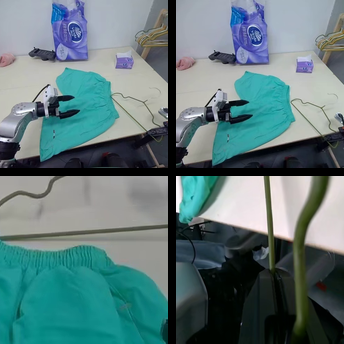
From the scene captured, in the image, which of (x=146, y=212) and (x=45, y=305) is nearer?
(x=45, y=305)

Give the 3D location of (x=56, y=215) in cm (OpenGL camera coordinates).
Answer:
(-2.8, 4.5, -34.7)

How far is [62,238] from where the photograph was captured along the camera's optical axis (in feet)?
1.061

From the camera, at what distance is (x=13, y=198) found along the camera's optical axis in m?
0.364

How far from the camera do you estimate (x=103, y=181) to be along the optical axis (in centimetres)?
44.1

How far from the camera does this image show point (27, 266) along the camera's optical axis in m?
0.250

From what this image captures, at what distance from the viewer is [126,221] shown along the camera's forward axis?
1.208 ft

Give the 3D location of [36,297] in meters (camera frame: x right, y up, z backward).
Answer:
(-0.031, -0.024, -0.218)

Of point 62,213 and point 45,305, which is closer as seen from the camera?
point 45,305

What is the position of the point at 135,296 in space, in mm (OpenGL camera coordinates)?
(34, -25, -234)

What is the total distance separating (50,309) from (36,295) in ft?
0.053

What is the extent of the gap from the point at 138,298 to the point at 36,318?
0.072 m

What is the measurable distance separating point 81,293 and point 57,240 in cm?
10.4

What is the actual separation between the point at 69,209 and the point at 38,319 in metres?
0.184

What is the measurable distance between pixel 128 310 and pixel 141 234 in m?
0.144

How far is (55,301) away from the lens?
0.218 meters

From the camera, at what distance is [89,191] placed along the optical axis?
1.338 feet

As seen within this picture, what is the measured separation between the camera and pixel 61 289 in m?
0.228

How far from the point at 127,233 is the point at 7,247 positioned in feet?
0.446

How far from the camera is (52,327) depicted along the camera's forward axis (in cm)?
19.9
